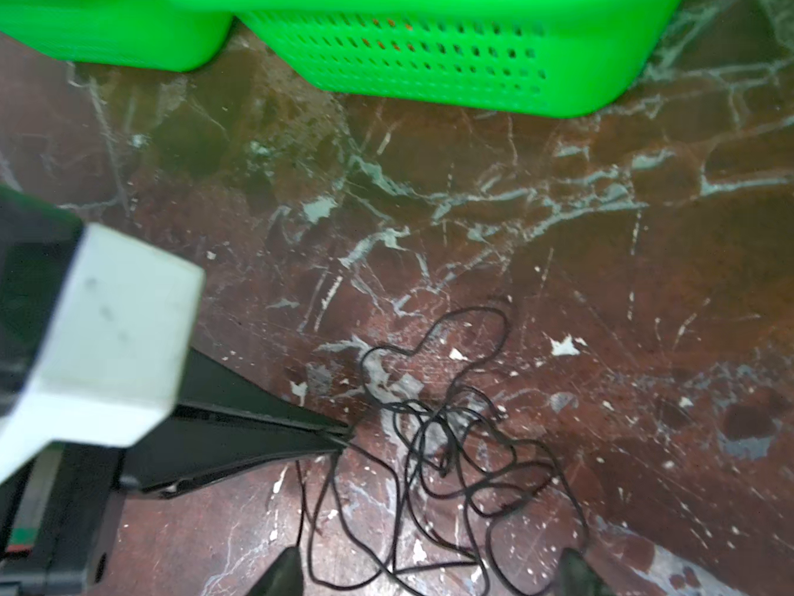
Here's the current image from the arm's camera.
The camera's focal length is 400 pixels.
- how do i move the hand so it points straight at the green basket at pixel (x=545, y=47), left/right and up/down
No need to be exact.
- right: 47 mm; up: 111 mm
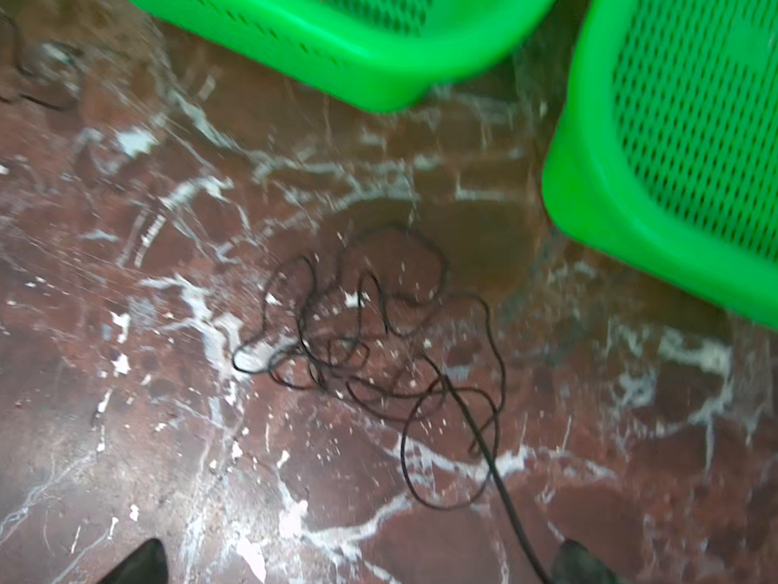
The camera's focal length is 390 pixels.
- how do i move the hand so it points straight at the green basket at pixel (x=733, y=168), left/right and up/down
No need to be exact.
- right: 245 mm; up: 66 mm
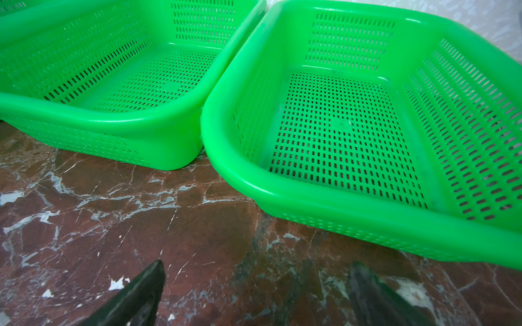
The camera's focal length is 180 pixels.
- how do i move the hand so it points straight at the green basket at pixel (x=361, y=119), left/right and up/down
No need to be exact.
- right: 162 mm; up: 21 mm
